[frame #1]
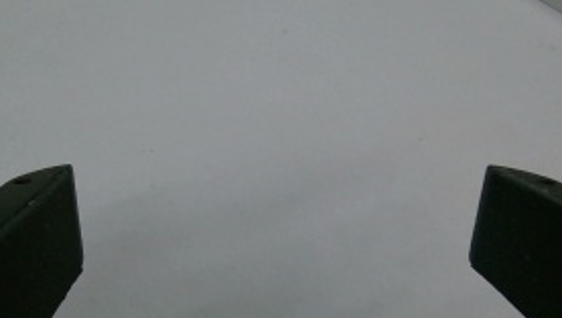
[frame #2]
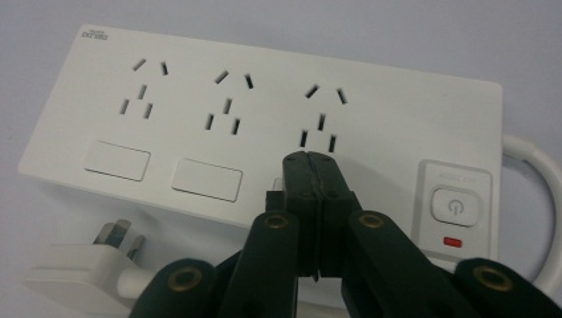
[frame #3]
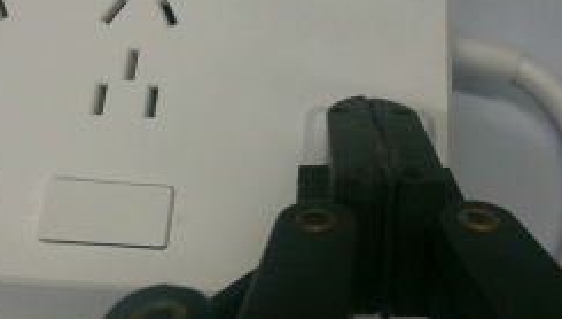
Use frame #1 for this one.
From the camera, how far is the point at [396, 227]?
Roughly 6.1in
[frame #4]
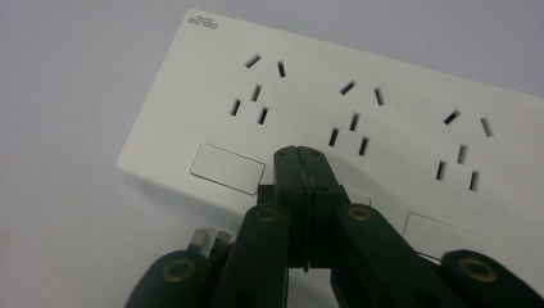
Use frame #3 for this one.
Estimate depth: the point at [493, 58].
Roughly 4.9in
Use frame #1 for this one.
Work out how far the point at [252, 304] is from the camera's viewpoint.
Roughly 5.1in
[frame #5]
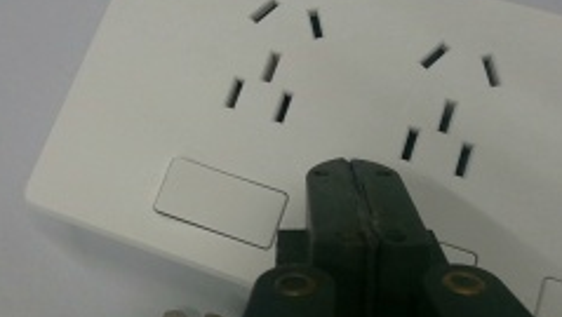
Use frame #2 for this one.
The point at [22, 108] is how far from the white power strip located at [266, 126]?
Roughly 6.1in
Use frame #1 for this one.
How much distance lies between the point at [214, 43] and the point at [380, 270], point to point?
Roughly 4.6in
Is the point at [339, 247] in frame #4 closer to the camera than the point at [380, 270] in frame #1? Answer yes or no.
Yes
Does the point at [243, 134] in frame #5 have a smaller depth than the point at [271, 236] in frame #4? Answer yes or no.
No
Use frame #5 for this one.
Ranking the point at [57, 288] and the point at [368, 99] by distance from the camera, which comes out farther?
The point at [57, 288]
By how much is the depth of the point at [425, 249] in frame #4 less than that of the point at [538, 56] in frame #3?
1.2in
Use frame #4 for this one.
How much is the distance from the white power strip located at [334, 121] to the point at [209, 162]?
Roughly 2.2in
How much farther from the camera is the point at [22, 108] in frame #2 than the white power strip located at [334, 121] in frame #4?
2.1in
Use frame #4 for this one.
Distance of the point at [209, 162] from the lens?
Roughly 4.7in
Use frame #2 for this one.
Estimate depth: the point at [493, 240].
Roughly 4.4in
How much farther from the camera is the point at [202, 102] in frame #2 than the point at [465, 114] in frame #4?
0.9in
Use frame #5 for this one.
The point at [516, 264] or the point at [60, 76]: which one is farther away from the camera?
The point at [60, 76]
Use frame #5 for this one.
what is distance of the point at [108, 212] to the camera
Roughly 4.9in
